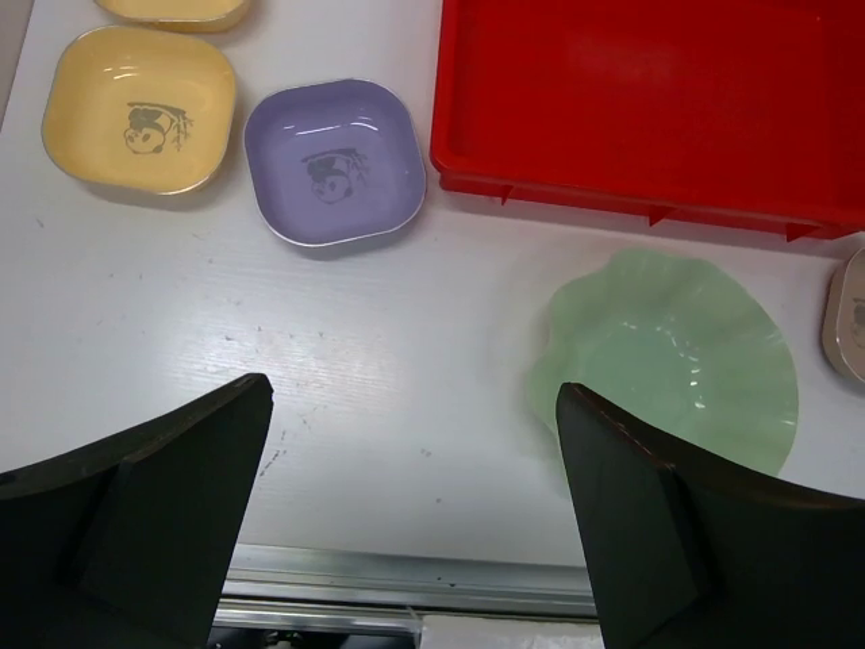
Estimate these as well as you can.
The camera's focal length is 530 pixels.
Does the pale green scalloped dish @ (656, 330) have to shift right or left so it's in the horizontal middle of the photo?
left
Which horizontal direction does the pale green scalloped dish @ (656, 330) take toward the lavender dish @ (338, 172) in this image, right or left?
left
The pale green scalloped dish @ (656, 330) remains still. In the picture, must the lavender dish @ (338, 172) travel down or up to get to it?
down
